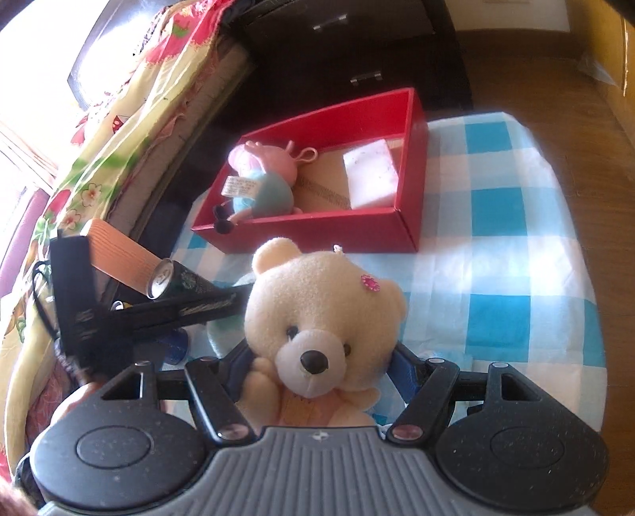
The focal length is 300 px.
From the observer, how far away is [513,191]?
0.780 feet

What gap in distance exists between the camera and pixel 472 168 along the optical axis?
274 mm

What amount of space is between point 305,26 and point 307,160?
45.3cm

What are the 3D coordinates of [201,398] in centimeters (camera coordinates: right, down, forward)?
(-3.1, 3.2, 6.9)

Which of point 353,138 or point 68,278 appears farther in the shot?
point 353,138

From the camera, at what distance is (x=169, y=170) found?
537 mm

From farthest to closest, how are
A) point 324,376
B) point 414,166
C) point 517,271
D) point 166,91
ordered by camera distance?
point 166,91
point 414,166
point 517,271
point 324,376

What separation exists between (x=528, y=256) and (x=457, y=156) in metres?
0.145

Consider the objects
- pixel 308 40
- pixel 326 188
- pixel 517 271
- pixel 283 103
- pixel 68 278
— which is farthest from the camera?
pixel 283 103

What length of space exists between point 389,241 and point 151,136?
0.510m

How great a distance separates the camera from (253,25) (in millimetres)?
551

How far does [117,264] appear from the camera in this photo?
12.56 inches

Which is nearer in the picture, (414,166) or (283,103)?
(414,166)

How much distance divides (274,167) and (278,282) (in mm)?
278

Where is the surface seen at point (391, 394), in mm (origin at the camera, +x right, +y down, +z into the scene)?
(60, 98, 228)

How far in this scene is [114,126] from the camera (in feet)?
1.891

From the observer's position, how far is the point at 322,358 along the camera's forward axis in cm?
10.1

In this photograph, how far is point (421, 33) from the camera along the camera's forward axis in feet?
1.566

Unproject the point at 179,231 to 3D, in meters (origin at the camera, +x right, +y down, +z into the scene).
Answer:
(-0.290, -0.093, 0.563)

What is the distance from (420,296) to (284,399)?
0.179 m

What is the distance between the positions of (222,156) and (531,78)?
95.3cm

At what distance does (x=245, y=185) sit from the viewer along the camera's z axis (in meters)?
0.323
